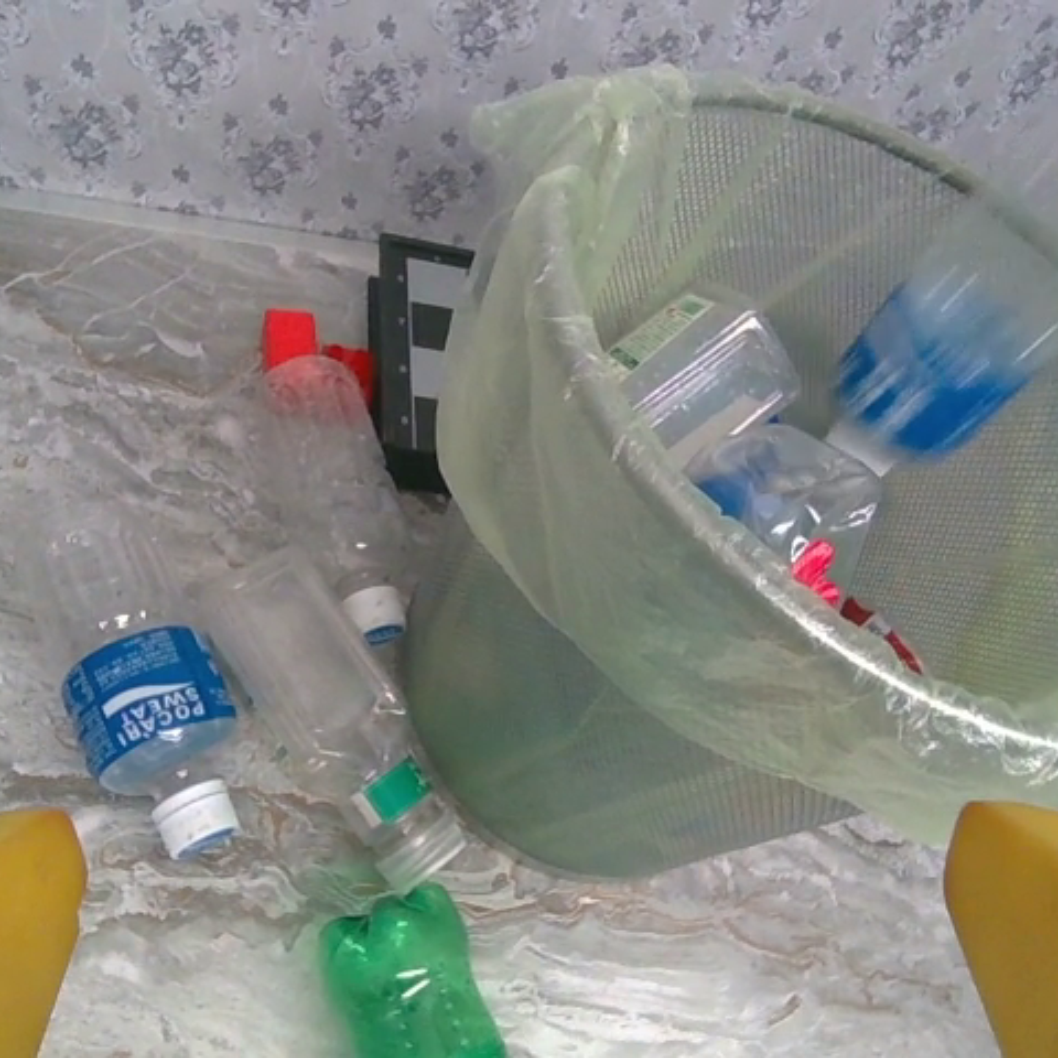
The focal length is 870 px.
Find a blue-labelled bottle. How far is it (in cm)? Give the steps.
Position in the image: (146, 695)
Edges: (74, 509), (204, 849)
Size in the image = √((204 - 74)² + (849 - 509)²) = 364 px
Real size ≈ 16.1 cm
Depth = focal length × real size / size in the image = 870 × 16.1 / 364 = 38.5 cm
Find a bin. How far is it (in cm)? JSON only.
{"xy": [635, 704], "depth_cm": 26.6}
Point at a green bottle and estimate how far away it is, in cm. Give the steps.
Position in the image: (395, 970)
Edges: (339, 1012), (469, 969)
Size in the image = √((469 - 339)² + (1012 - 969)²) = 137 px
Real size ≈ 5.3 cm
Depth = focal length × real size / size in the image = 870 × 5.3 / 137 = 33.7 cm
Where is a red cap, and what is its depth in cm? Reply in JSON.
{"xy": [289, 331], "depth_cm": 52.5}
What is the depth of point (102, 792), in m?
0.388
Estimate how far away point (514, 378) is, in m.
0.240
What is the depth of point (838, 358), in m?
0.412
